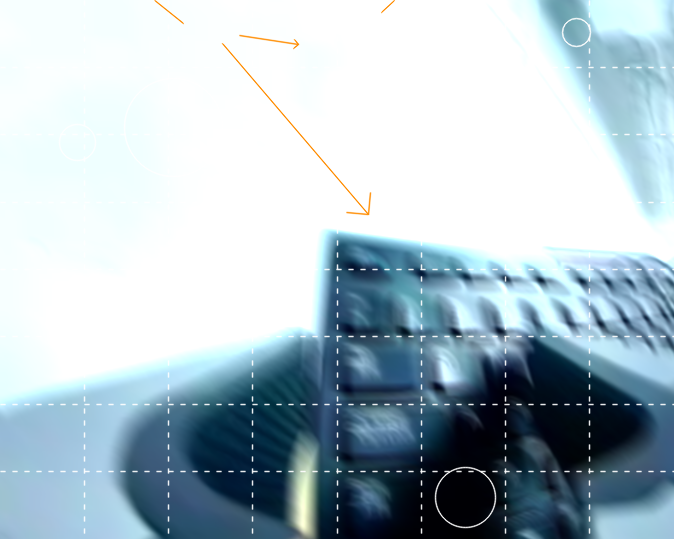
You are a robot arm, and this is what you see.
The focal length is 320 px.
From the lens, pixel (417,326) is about 4.0 inches away.
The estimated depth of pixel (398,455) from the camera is 3.2 inches.
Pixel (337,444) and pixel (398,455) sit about 0.6 inches from each other.
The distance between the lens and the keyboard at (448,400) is 3.5 inches.
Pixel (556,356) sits 2.6 inches from the camera.
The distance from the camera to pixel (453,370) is 3.6 inches.
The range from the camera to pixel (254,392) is 2.8 inches.
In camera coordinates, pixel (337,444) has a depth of 3.3 inches.
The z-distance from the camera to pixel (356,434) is 3.3 inches.
